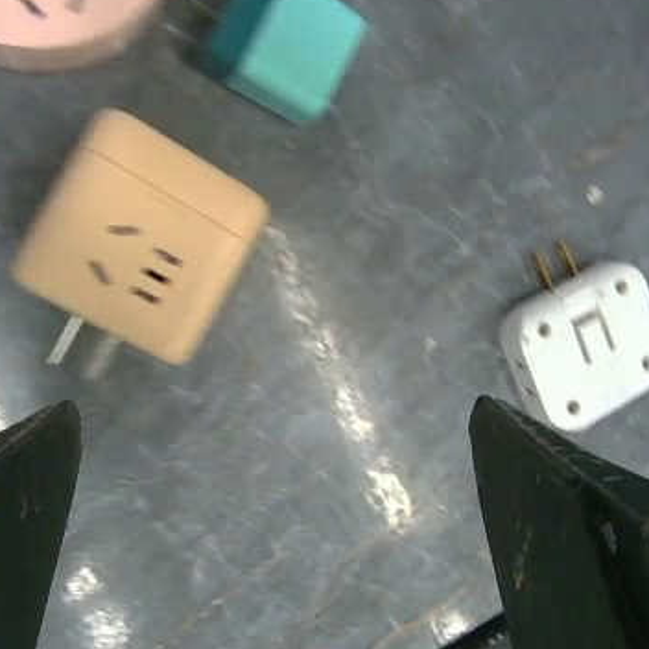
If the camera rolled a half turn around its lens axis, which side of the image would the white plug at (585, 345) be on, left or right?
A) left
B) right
A)
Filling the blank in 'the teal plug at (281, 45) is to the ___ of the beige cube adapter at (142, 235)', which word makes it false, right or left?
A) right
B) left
B)
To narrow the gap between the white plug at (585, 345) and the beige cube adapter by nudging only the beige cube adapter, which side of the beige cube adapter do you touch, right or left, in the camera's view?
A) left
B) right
A)
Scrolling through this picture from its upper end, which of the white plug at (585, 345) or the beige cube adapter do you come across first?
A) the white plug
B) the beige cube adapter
B)
